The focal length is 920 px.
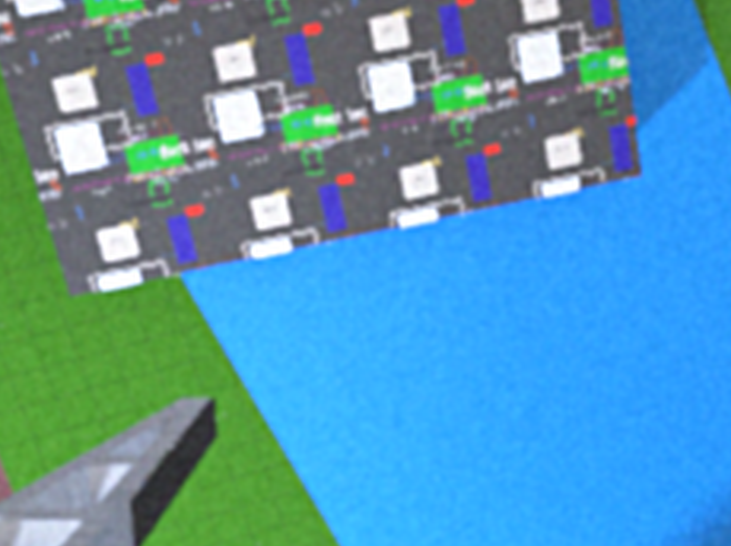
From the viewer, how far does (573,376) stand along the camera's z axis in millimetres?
422

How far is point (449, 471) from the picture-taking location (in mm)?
434

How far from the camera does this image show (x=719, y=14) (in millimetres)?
374

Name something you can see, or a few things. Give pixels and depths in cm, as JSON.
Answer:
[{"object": "box", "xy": [309, 39], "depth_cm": 33.2}]

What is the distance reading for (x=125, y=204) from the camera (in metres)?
0.348

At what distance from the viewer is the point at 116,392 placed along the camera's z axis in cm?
41.7

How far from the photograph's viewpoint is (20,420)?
16.49 inches

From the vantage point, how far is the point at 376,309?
0.409 m
